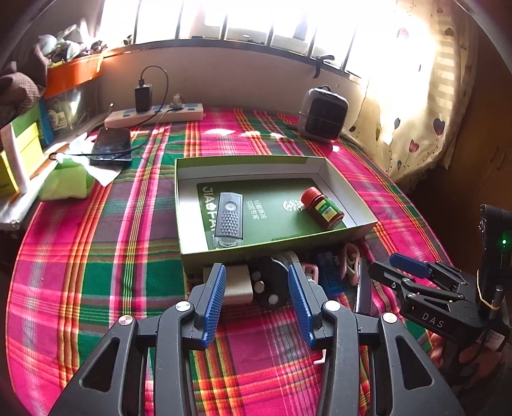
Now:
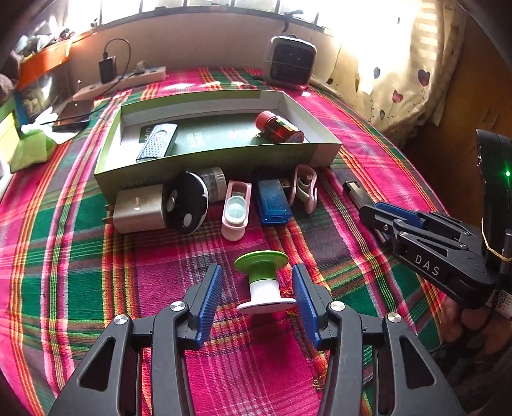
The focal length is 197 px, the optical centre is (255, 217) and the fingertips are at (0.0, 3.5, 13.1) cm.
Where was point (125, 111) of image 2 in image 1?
[180, 164]
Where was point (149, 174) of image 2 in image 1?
[235, 256]
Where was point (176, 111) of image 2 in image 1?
[229, 171]
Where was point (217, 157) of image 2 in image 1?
[291, 243]
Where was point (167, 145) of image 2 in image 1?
[241, 222]
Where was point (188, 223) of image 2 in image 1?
[275, 302]
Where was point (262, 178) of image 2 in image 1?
[319, 252]
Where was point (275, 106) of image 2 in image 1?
[317, 171]
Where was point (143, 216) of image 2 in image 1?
[236, 297]
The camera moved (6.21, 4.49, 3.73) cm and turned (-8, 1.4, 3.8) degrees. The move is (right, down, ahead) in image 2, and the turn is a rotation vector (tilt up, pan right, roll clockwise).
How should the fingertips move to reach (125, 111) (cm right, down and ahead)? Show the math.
Same point in image 1: (180, 164)
Lens distortion: too large to triangulate
Depth by eye ≈ 19.2 cm
Right of the camera ≈ -17.3 cm
Down from the camera ≈ -14.2 cm
From the fingertips = (right, down, depth) - fingertips = (-17.3, -14.2, 19.2) - (0.0, 3.5, 13.1) = (-17.3, -17.7, 6.1) cm
Would the fingertips close on that exact spot? no
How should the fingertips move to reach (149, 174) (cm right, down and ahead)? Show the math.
Same point in image 1: (235, 256)
Lens distortion: too large to triangulate
Depth by eye ≈ 13.6 cm
Right of the camera ≈ -8.2 cm
Down from the camera ≈ -3.4 cm
From the fingertips = (right, down, depth) - fingertips = (-8.2, -3.4, 13.6) - (0.0, 3.5, 13.1) = (-8.2, -6.9, 0.5) cm
Would the fingertips close on that exact spot? no
